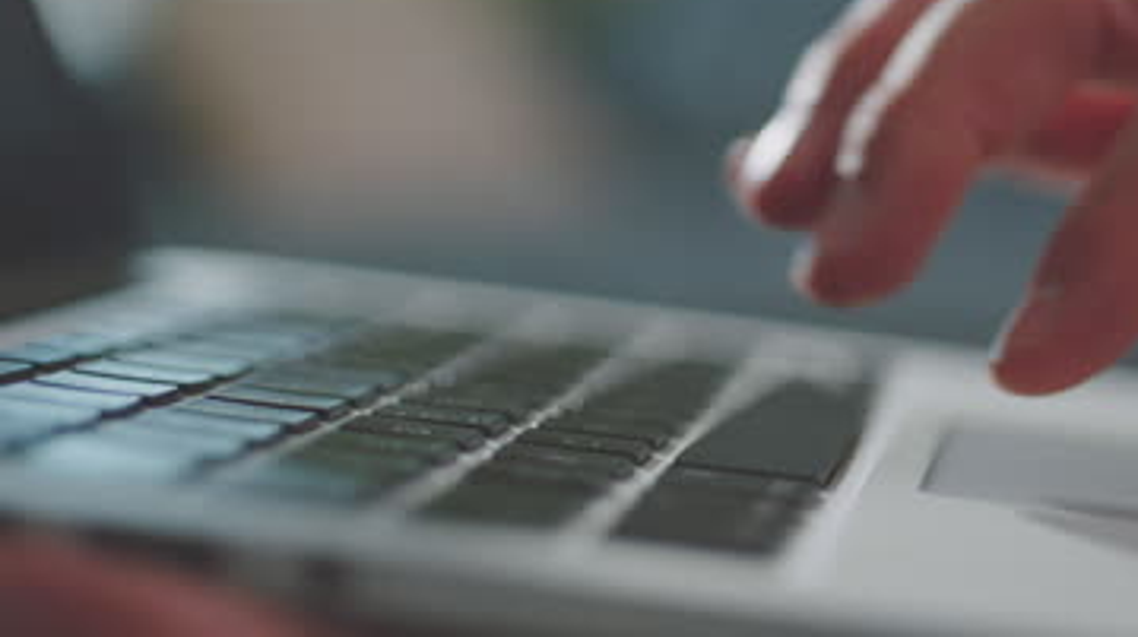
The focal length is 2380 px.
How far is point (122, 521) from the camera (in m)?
0.16
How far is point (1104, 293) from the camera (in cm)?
20.4
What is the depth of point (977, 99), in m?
0.23
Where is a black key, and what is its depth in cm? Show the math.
Location: (328, 476)
Edges: (226, 480), (426, 464)
Size in the image = √((426 - 226)² + (480 - 464)²) = 201 px
True size ≈ 1.5 cm
Depth = focal length × true size / size in the image = 2380 × 1.5 / 201 = 17.8 cm
